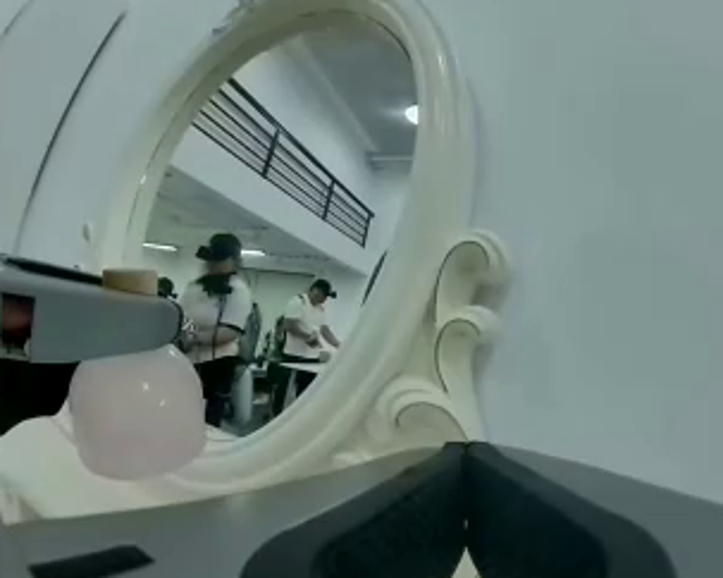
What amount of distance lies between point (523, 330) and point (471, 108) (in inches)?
8.31

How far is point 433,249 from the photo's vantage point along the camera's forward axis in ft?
0.908

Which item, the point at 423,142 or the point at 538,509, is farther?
the point at 423,142

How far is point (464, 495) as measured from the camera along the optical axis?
0.323 feet

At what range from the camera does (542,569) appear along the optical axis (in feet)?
0.213

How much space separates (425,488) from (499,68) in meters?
0.376

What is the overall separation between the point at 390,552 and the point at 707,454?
287 millimetres

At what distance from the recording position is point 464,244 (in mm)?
265

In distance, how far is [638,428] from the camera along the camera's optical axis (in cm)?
21.5

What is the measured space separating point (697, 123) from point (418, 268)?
301mm

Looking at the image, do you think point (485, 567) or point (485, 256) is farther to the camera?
point (485, 256)

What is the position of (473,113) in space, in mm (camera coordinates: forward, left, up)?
(307, -100, 168)

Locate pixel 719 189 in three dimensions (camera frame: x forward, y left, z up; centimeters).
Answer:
(20.5, -30.3, 8.5)

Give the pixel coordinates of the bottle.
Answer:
[137, 404]

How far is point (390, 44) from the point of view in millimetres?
401

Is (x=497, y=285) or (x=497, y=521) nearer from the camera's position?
(x=497, y=521)

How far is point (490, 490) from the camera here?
3.46 inches

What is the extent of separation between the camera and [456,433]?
25.0cm
